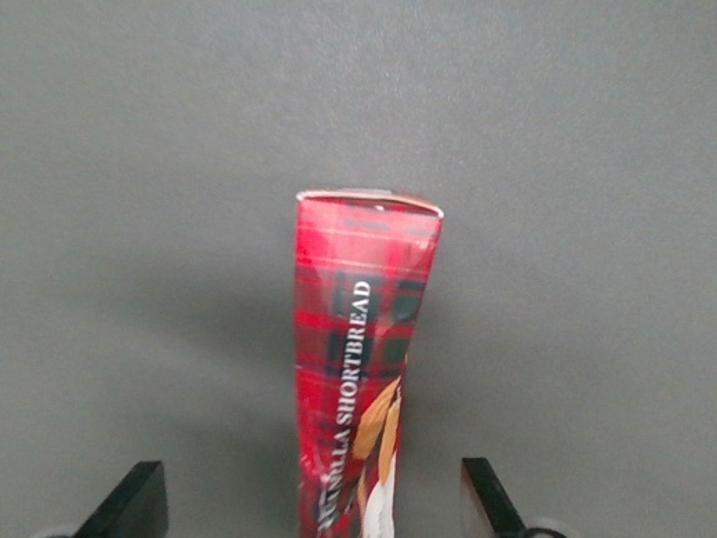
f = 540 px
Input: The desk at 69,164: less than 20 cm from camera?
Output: no
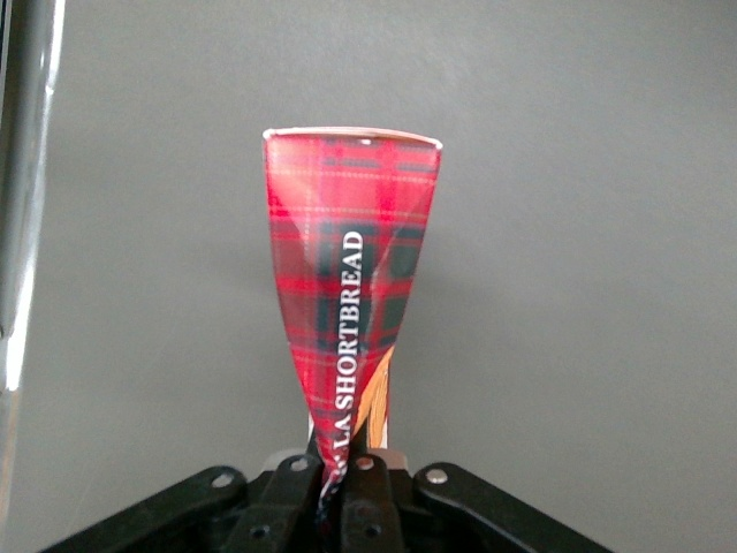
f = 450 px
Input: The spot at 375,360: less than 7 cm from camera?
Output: no
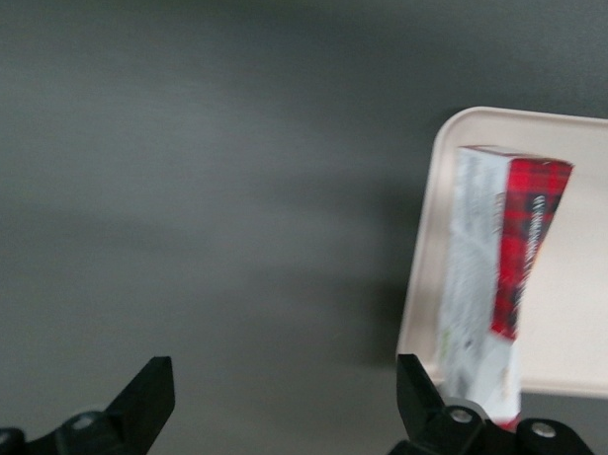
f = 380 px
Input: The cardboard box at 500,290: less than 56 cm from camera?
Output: yes
